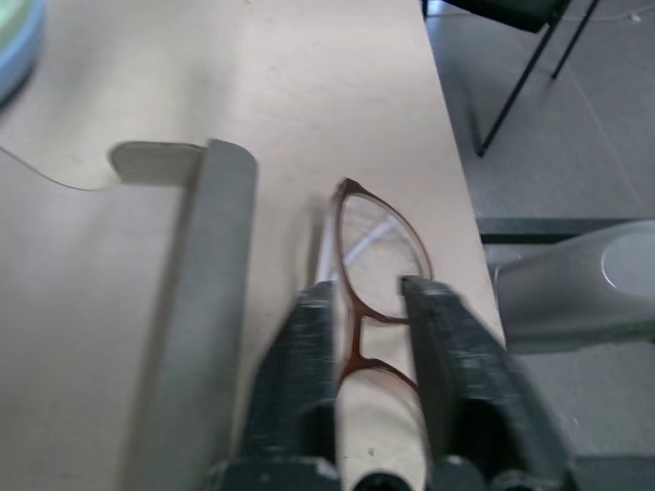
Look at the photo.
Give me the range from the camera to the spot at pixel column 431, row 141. 177 millimetres
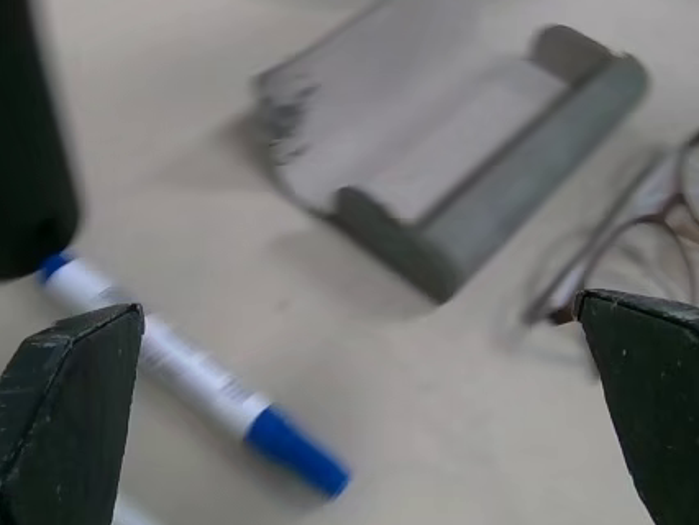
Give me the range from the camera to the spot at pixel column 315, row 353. 214 millimetres
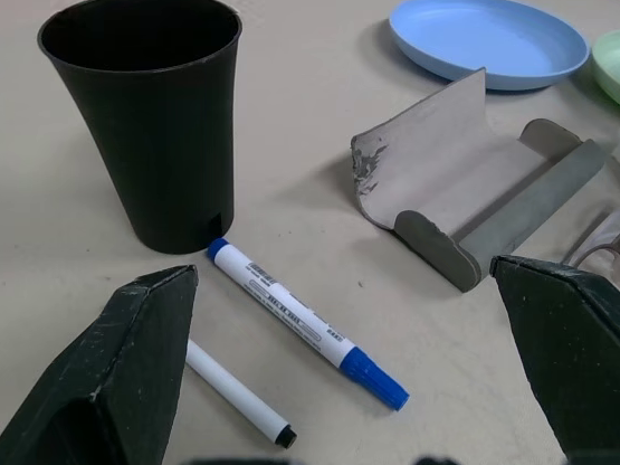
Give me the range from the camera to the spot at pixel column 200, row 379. 191 millimetres
